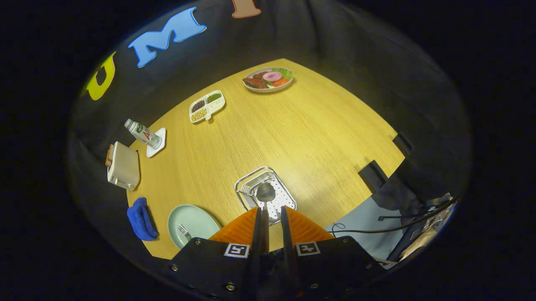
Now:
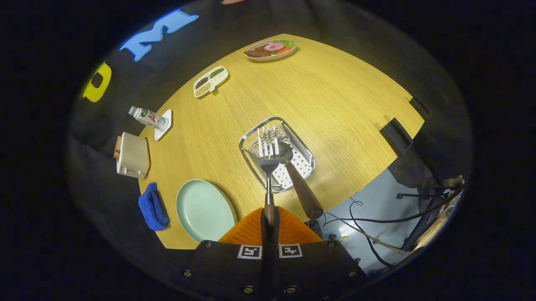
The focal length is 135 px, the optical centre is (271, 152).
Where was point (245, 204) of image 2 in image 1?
hidden
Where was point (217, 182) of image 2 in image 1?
[209, 210]
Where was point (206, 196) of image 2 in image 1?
[199, 220]
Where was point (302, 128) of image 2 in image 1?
[288, 169]
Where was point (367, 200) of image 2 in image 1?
[348, 223]
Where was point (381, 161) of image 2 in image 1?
[356, 199]
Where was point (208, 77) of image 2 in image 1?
[205, 102]
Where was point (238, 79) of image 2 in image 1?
[233, 110]
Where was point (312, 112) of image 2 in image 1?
[299, 155]
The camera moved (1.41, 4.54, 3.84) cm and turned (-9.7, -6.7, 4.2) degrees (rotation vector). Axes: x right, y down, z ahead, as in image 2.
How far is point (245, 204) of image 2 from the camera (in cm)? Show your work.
In image 1: hidden, so can't triangulate
Depth by eye ≈ 26.0 cm
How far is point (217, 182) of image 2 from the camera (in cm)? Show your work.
In image 1: (209, 210)
Lens distortion: too large to triangulate
Depth by eye ≈ 29.1 cm
